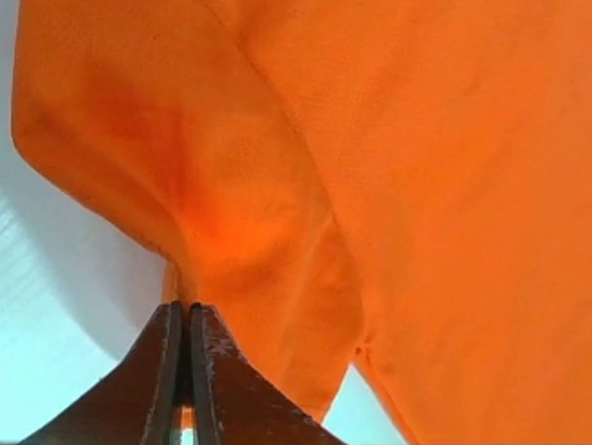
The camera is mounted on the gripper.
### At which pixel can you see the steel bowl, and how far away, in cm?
The camera can't see the steel bowl from here.

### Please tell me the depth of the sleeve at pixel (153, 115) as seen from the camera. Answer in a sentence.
Its depth is about 18.6 centimetres.

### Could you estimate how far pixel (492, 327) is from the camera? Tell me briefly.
Roughly 30.5 centimetres from the viewpoint.

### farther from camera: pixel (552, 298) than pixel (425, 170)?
Yes.

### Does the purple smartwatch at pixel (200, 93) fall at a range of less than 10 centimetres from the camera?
No purple smartwatch in view, so I can't say.

